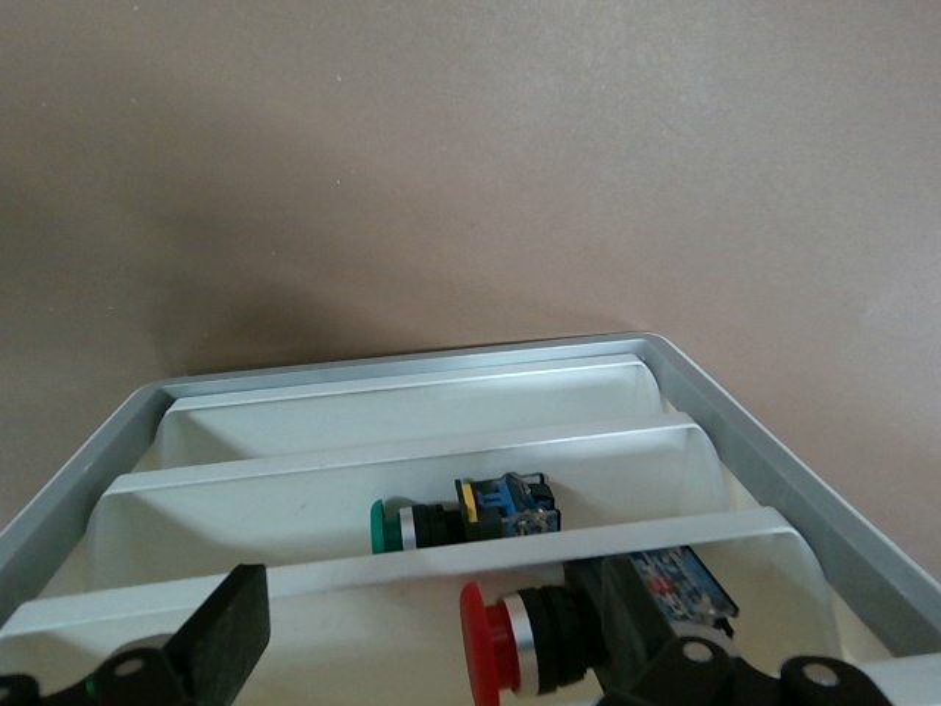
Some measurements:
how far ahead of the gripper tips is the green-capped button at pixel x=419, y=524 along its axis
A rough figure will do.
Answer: 6 centimetres
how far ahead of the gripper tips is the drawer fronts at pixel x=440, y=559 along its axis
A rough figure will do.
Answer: 2 centimetres
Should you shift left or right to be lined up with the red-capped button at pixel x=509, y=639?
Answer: right
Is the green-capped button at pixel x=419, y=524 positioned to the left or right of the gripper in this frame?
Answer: left
